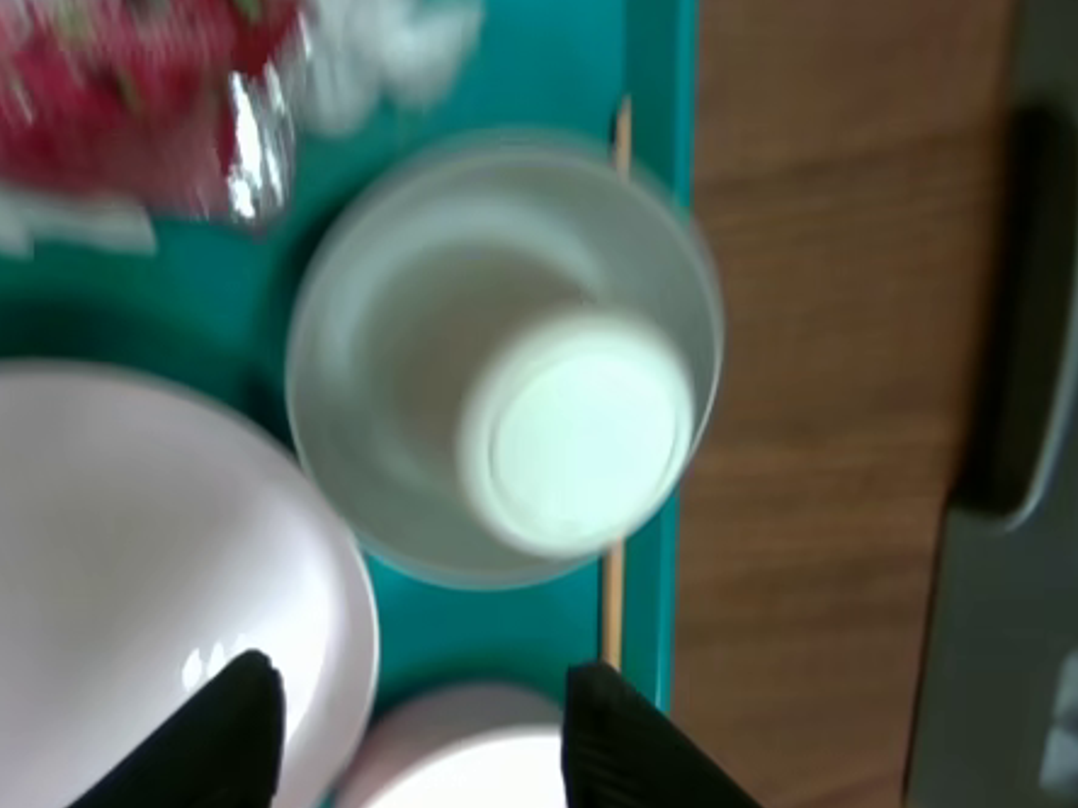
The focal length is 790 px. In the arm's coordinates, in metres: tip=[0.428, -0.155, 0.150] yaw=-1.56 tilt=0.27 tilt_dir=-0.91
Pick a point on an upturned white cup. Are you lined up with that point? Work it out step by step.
Upturned white cup: at (581, 435)
Going straight down, the gripper lands at: (327, 420)
Gap right in the image: about 0.050 m
Gap up in the image: about 0.006 m
Image right, in the arm's axes = (cos(yaw), sin(yaw)) = (cos(-1.56), sin(-1.56)) = (0.011, -1.000)
Image up, in the arm's axes = (-sin(yaw), cos(yaw)) = (1.000, 0.011)
Move = gap right * image right + gap up * image up = 0.050 * (0.011, -1.000) + 0.006 * (1.000, 0.011) = (0.007, -0.050) m
New position = tip + move = (0.428, -0.155) + (0.007, -0.050) = (0.435, -0.205) m
Distance to move = sqrt(0.007^2 + (-0.050)^2) = 0.050 m
Lined up (within 0.02 m)? 0.050 >= 0.02, so no
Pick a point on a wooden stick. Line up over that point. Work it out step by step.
Wooden stick: at (610, 593)
Going straight down, the gripper lands at: (327, 420)
Gap right in the image: about 0.105 m
Gap up in the image: about -0.086 m
Image right, in the arm's axes = (cos(yaw), sin(yaw)) = (cos(-1.56), sin(-1.56)) = (0.011, -1.000)
Image up, in the arm's axes = (-sin(yaw), cos(yaw)) = (1.000, 0.011)
Move = gap right * image right + gap up * image up = 0.105 * (0.011, -1.000) + (-0.086) * (1.000, 0.011) = (-0.085, -0.106) m
New position = tip + move = (0.428, -0.155) + (-0.085, -0.106) = (0.343, -0.261) m
Distance to move = sqrt((-0.085)^2 + (-0.106)^2) = 0.136 m
Lined up already (within 0.02 m)? 0.136 >= 0.02, so no
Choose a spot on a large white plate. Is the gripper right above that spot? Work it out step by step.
Large white plate: at (10, 605)
Going straight down, the gripper lands at: (327, 420)
Gap right in the image: about -0.094 m
Gap up in the image: about -0.066 m
Image right, in the arm's axes = (cos(yaw), sin(yaw)) = (cos(-1.56), sin(-1.56)) = (0.011, -1.000)
Image up, in the arm's axes = (-sin(yaw), cos(yaw)) = (1.000, 0.011)
Move = gap right * image right + gap up * image up = -0.094 * (0.011, -1.000) + (-0.066) * (1.000, 0.011) = (-0.067, 0.093) m
New position = tip + move = (0.428, -0.155) + (-0.067, 0.093) = (0.361, -0.062) m
Distance to move = sqrt((-0.067)^2 + 0.093^2) = 0.115 m
Lined up (within 0.02 m)? 0.115 >= 0.02, so no
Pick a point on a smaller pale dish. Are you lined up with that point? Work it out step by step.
Smaller pale dish: at (460, 787)
Going straight down, the gripper lands at: (327, 420)
Gap right in the image: about 0.040 m
Gap up in the image: about -0.128 m
Image right, in the arm's axes = (cos(yaw), sin(yaw)) = (cos(-1.56), sin(-1.56)) = (0.011, -1.000)
Image up, in the arm's axes = (-sin(yaw), cos(yaw)) = (1.000, 0.011)
Move = gap right * image right + gap up * image up = 0.040 * (0.011, -1.000) + (-0.128) * (1.000, 0.011) = (-0.128, -0.041) m
New position = tip + move = (0.428, -0.155) + (-0.128, -0.041) = (0.300, -0.196) m
Distance to move = sqrt((-0.128)^2 + (-0.041)^2) = 0.134 m
Lined up (within 0.02 m)? 0.134 >= 0.02, so no
